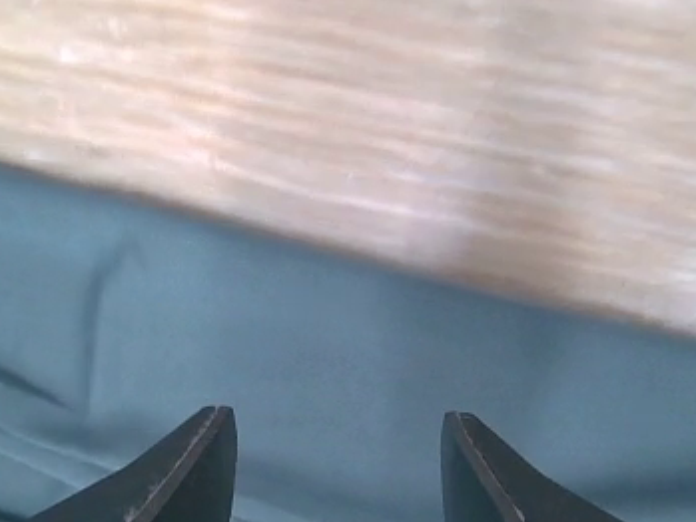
> dist the shirt @ (306,357) to the point at (216,433) in metres? No need to be exact. Number only.
0.12
> How much distance lies between the point at (523,293) and the point at (24,152), point to point in metres? No need to be exact. Number only.
0.17
> What's the depth to the shirt @ (306,357) in metres? No need to be exact. Number only.
0.24
> Q: distance between the point at (525,86) and the point at (238,393) in metres? No need to be exact. Number only.
0.13
> Give the depth of the point at (216,433) relative to the camera. (Unit: metres) No need to be exact. Number only.
0.13
> What's the range from the camera to the point at (523,293) in metres? No need to be exact. Number only.
0.22
